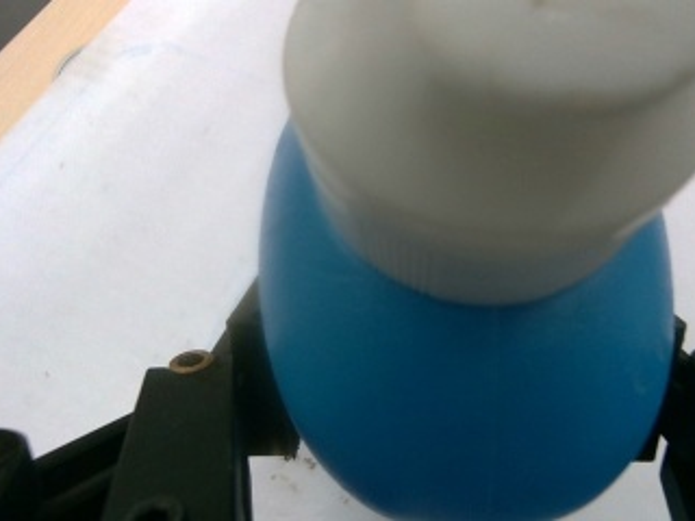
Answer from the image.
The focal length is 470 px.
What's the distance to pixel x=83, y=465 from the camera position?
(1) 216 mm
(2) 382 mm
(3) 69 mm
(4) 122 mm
3
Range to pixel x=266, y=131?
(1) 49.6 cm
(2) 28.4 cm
2
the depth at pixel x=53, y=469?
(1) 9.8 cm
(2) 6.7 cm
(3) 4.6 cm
2
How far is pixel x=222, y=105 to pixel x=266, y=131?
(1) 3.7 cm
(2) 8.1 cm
1
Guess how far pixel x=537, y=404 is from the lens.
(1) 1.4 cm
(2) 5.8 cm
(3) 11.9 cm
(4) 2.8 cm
2
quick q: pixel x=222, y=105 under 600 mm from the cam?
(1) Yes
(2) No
1
